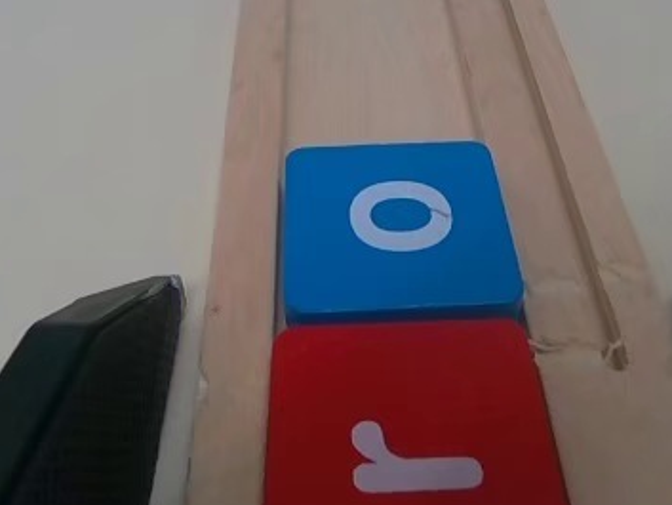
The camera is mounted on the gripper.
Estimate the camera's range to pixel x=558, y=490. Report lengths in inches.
approximately 3.0 in
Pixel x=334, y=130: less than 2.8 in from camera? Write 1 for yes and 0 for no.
0
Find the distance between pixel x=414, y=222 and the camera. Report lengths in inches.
approximately 3.9 in
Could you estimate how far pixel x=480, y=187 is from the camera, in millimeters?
approximately 102 mm
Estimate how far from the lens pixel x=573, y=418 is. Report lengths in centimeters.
approximately 8.5 cm
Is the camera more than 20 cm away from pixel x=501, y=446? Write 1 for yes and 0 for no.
0
